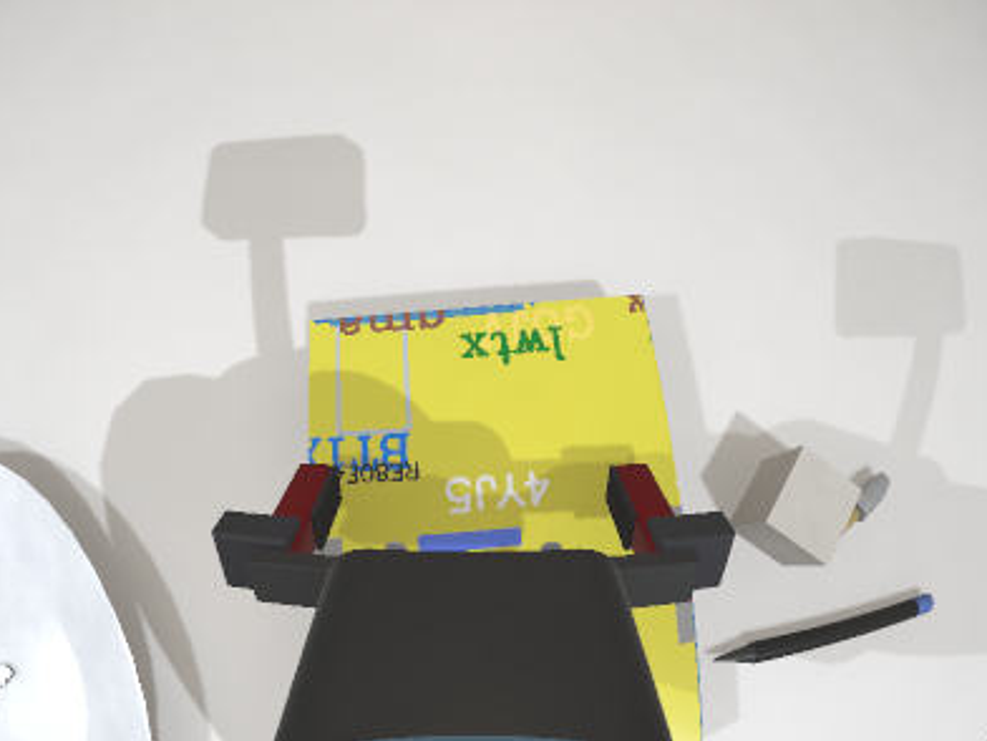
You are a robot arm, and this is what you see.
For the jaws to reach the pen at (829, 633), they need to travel 6 inches right, 3 inches down and 1 inch back.
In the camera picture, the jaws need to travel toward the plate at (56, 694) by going down.
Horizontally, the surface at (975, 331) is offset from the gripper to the right.
